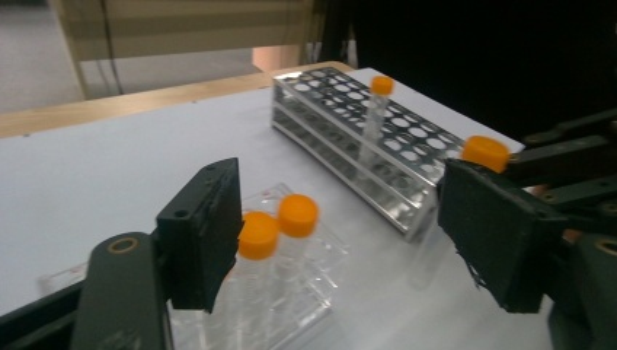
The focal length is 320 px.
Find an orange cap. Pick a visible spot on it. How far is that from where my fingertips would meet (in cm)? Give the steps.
Where the fingertips would meet: at (336, 180), depth ≈ 11.2 cm
Orange cap: at (299, 210), depth ≈ 15.5 cm
Forward = object depth - fingertip depth = 15.5 - 11.2 = 4.3 cm
Right of the fingertips ≈ -1.5 cm
Down from the fingertips ≈ 1.5 cm
Distance = √(forward² + right² + down²) = √(4.3² + (-1.5)² + 1.5²) = 4.8 cm
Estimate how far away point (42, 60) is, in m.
2.12
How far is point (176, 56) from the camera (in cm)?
238.2
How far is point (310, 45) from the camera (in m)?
1.93
